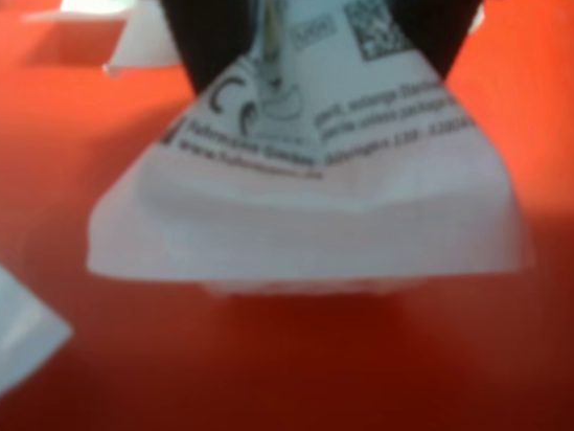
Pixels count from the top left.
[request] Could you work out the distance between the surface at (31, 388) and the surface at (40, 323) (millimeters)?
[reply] About 12 millimetres
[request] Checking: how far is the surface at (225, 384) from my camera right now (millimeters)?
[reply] About 98 millimetres
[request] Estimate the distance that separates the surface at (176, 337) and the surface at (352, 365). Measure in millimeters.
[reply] About 28 millimetres
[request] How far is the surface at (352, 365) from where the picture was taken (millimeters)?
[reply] About 99 millimetres
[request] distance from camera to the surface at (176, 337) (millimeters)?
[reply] About 102 millimetres
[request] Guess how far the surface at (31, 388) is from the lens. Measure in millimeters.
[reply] About 97 millimetres
